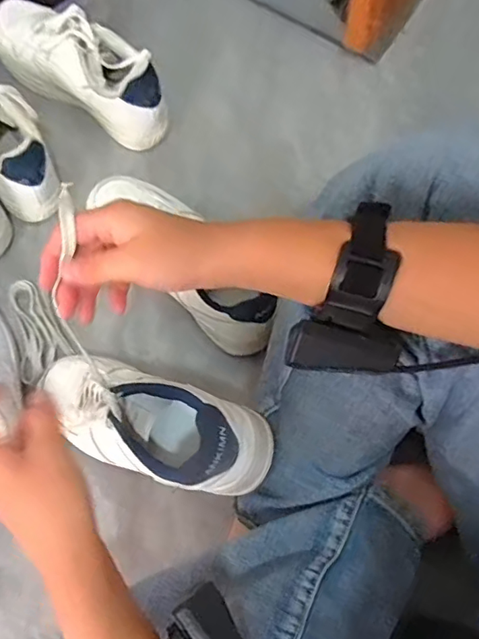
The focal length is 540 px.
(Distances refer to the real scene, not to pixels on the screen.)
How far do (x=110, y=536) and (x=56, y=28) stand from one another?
565 millimetres

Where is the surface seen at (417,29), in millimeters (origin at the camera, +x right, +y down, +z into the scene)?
(215, -348, 796)

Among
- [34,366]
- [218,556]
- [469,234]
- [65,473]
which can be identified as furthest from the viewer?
[34,366]

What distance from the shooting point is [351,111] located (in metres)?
0.75

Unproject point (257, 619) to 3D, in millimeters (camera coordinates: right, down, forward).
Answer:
(14, 206, 341)

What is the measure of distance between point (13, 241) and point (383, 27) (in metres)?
0.53

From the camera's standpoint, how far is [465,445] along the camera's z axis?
16.86 inches

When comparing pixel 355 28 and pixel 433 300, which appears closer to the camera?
pixel 433 300

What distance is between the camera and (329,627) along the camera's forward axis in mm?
353

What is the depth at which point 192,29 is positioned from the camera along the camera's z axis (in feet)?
2.67

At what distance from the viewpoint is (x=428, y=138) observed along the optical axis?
0.41 m

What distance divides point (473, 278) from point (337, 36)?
0.54 meters

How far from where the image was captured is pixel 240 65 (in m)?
0.80

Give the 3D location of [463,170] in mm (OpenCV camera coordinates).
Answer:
(146, -92, 407)

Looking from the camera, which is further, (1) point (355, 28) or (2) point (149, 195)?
(1) point (355, 28)

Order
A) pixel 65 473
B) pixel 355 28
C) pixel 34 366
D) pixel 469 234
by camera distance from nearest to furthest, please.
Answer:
1. pixel 65 473
2. pixel 469 234
3. pixel 34 366
4. pixel 355 28

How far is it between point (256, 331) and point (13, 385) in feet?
0.83

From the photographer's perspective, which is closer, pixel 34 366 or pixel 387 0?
pixel 34 366

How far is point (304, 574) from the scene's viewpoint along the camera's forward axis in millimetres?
379

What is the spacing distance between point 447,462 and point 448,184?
20.9cm

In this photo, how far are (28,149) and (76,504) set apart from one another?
431 mm

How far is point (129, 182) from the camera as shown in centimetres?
61.7

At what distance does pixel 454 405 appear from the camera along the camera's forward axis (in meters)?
0.43
